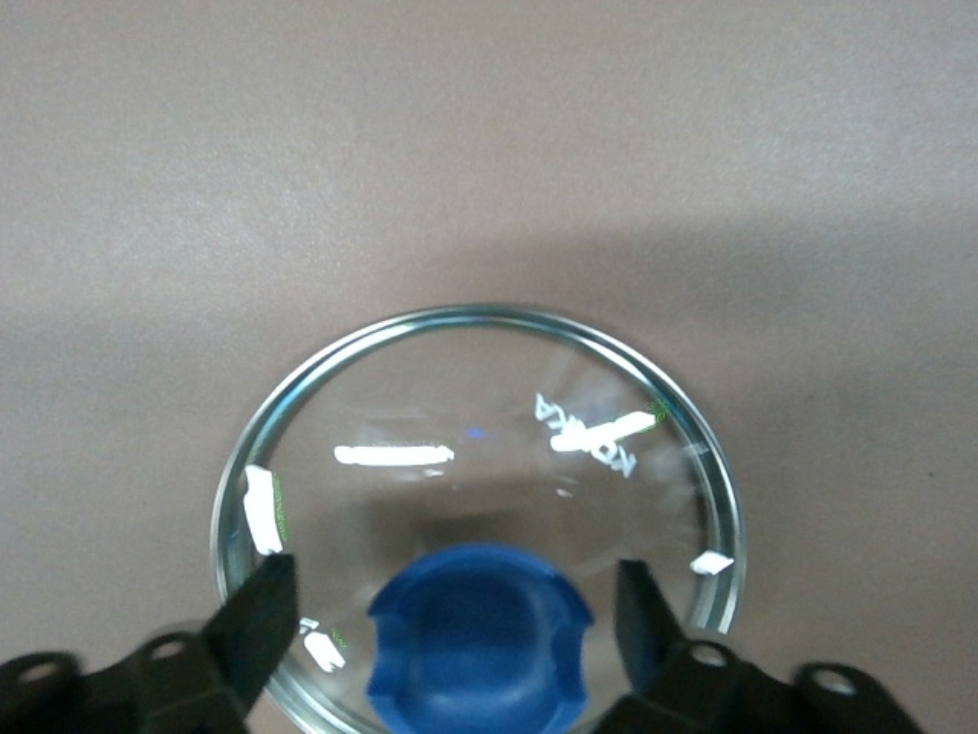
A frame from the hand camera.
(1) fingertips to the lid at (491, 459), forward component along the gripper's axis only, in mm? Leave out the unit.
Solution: 32
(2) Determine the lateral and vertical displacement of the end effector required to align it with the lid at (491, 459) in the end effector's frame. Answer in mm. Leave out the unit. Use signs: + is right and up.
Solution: (9, 32)
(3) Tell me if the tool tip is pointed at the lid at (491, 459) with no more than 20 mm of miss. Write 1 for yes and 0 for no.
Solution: 0
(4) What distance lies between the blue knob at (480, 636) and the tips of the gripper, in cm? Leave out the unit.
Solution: 1.6
